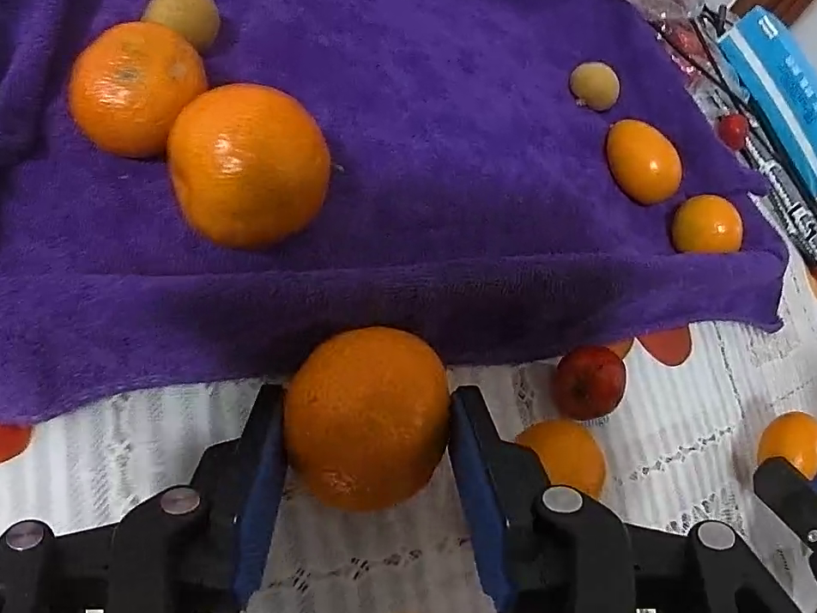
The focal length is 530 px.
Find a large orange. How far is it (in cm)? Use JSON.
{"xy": [246, 152], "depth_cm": 11.9}
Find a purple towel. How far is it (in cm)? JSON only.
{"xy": [413, 13], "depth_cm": 23.5}
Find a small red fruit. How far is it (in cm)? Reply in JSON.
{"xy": [590, 377], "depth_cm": 14.9}
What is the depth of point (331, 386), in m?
0.104
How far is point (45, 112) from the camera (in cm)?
14.4
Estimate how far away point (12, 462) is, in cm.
10.3
